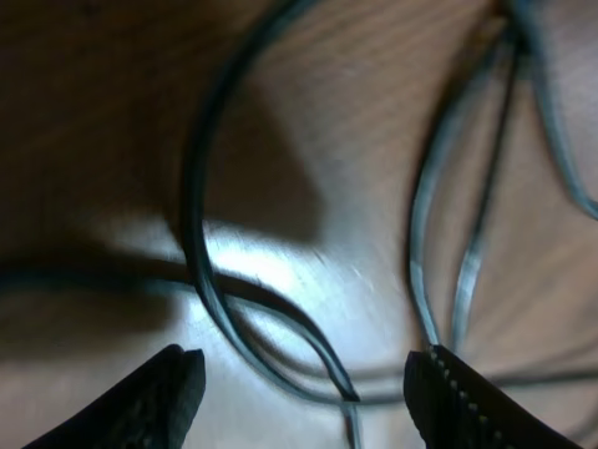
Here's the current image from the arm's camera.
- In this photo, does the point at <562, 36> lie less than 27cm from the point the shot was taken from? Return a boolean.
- True
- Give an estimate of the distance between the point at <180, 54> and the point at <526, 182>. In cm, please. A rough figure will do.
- 11cm
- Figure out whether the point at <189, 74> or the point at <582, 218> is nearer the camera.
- The point at <189, 74>
